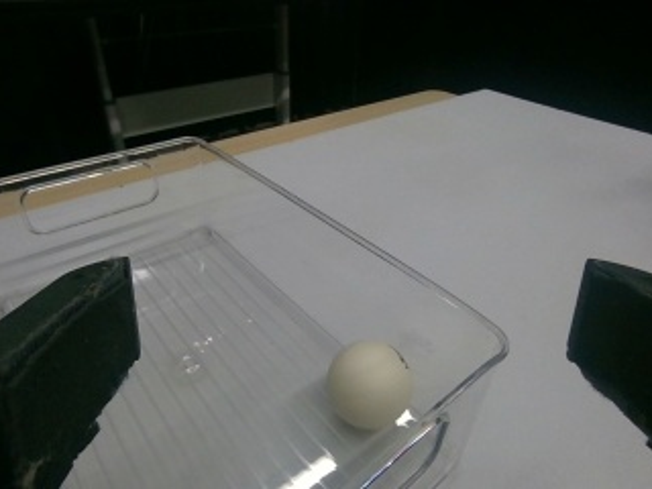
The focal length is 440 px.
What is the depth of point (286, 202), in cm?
25.7
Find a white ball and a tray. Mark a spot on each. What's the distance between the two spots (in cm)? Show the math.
White ball: pixel (369, 379), depth ≈ 19.5 cm
Tray: pixel (267, 286), depth ≈ 31.1 cm
Offset across the image ≈ 6.5 cm
Depth offset = 31.1 − 19.5 = 11.6 cm
Distance = √(offset across the image² + depth offset²) = √(6.5² + 11.6²) = 13.3 cm
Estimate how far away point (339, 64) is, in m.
2.594
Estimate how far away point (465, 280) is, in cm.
32.4
